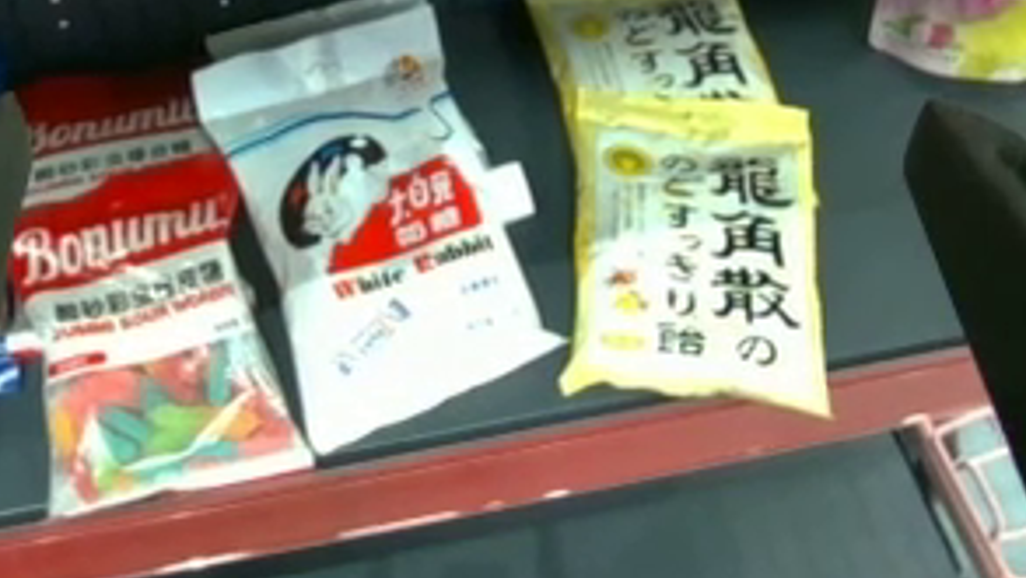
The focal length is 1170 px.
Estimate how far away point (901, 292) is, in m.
0.635
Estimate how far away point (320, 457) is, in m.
0.570
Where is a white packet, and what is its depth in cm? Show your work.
Pixel: (327, 110)
Edges: (300, 43), (437, 400)
Span in pixels = sqrt((437 - 300)^2 + (400 - 43)^2) = 382 px
Physical span: about 20.5 cm
Distance = focal length * physical span / span in pixels = 1170 * 20.5 / 382 = 62.8 cm
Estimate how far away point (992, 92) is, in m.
0.716
